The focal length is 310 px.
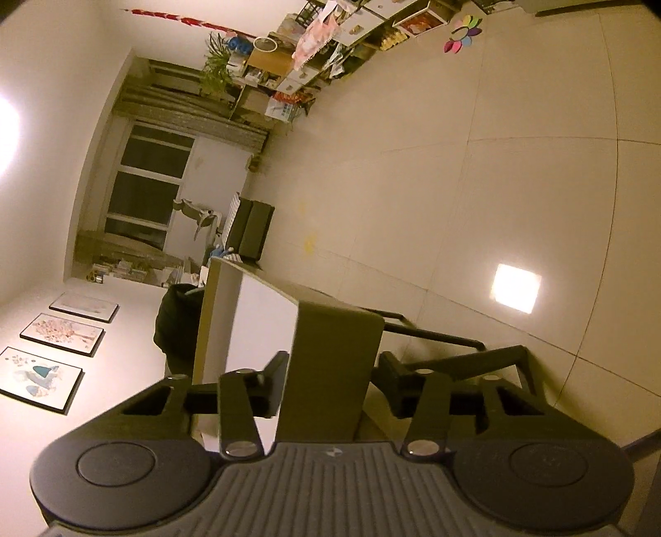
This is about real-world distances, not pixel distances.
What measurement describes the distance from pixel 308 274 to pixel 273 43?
2147 millimetres

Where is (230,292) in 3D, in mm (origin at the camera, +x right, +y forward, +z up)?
(-134, 377, -7)

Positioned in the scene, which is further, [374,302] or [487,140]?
[374,302]

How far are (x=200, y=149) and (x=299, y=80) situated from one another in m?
2.301

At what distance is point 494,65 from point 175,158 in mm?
4324

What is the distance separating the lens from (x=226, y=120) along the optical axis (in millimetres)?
3838

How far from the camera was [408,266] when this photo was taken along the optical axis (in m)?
1.227

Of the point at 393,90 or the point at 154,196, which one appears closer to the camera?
the point at 393,90

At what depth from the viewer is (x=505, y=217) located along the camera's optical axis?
857mm

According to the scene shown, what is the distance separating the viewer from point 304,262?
2.128 metres

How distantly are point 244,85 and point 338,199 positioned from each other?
262.0 cm

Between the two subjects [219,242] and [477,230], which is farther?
[219,242]

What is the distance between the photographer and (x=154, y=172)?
12.281ft

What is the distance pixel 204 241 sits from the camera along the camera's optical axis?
4.168 m

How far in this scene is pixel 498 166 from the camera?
90.0 cm

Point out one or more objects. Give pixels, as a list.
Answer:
- box lid (334, 330)

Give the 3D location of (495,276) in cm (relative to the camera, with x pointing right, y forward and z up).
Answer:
(49.1, 86.2, 3.5)

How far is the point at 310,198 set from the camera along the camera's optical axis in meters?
2.281
